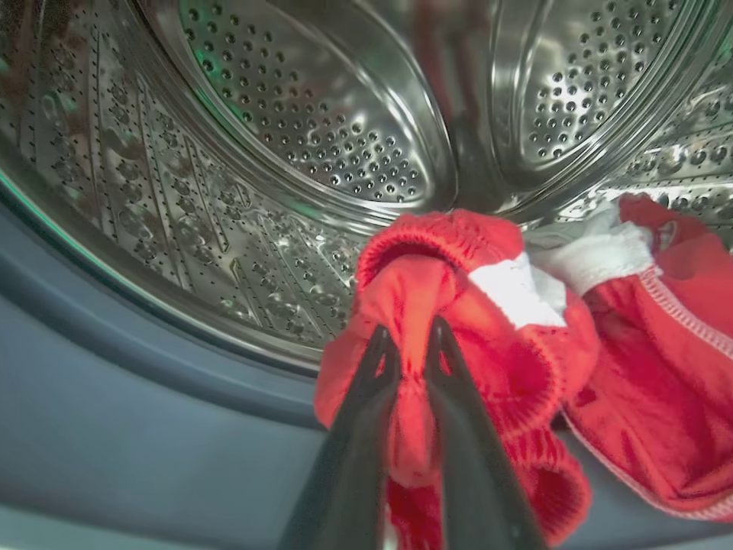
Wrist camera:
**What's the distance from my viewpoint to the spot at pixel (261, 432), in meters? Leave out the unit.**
0.181

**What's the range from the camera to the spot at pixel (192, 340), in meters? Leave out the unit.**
0.199

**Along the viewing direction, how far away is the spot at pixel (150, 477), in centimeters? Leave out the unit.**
14.7

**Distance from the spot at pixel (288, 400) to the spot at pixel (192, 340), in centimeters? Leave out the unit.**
5.7

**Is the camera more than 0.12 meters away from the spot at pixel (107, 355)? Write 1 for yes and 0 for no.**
1

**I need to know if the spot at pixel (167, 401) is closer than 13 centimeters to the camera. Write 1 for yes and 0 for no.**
0

